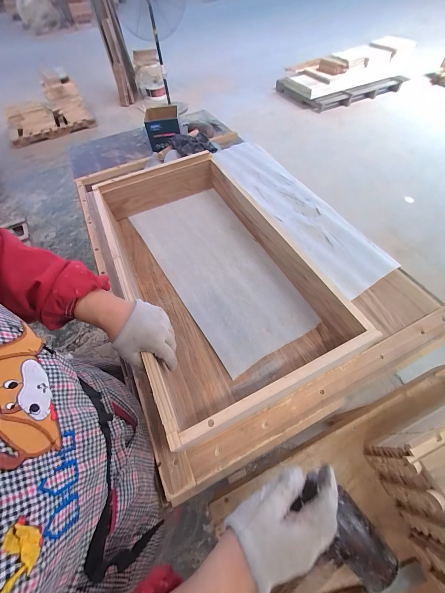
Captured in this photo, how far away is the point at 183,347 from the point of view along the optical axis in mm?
504

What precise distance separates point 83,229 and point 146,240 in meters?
2.012

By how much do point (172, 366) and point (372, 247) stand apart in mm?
591

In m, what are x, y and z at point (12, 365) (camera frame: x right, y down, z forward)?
(-0.171, 0.056, 0.193)

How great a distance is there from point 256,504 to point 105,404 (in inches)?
9.02

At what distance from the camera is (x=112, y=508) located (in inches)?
10.66

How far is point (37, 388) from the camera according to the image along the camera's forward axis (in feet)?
0.666

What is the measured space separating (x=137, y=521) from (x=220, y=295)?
40.8 cm

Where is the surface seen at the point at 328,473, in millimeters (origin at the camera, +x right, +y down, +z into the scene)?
(124, 208, 278)

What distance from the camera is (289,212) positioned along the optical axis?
2.398 feet

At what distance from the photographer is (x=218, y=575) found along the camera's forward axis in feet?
0.721

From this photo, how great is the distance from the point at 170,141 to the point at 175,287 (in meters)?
0.733

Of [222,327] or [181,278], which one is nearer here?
[222,327]

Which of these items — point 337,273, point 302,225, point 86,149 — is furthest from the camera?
point 86,149

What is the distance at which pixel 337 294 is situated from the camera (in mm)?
441

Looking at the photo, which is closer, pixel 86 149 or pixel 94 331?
pixel 86 149

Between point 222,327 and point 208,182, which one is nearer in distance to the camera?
point 222,327

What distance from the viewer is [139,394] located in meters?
0.442

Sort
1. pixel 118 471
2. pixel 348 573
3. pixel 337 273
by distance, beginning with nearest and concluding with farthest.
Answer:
pixel 118 471
pixel 348 573
pixel 337 273

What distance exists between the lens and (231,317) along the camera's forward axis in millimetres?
534

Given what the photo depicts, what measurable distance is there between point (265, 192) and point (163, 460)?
0.778m

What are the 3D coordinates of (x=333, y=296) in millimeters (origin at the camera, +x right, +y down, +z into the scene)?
(211, -1, 451)

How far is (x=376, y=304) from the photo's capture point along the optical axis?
541 millimetres
